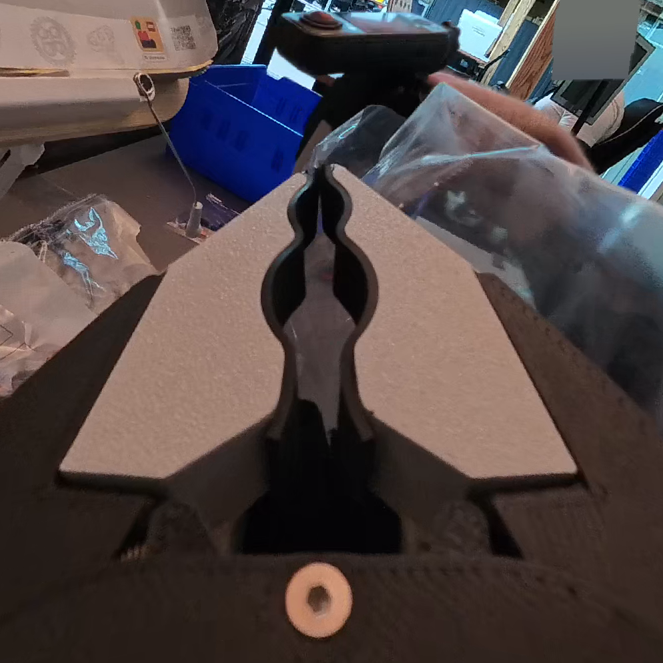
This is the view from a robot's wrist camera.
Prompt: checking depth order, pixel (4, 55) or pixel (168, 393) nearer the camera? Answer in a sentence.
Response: It's pixel (168, 393).

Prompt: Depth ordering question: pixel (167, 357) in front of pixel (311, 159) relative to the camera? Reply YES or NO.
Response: YES

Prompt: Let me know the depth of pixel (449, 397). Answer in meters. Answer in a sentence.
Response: I'd estimate 0.076 m.

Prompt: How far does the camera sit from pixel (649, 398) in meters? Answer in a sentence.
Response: It's about 0.177 m away.

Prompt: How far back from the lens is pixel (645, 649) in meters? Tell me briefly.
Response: Estimated at 0.053 m.

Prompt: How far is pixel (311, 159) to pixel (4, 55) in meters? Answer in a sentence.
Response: That's roughly 0.152 m.

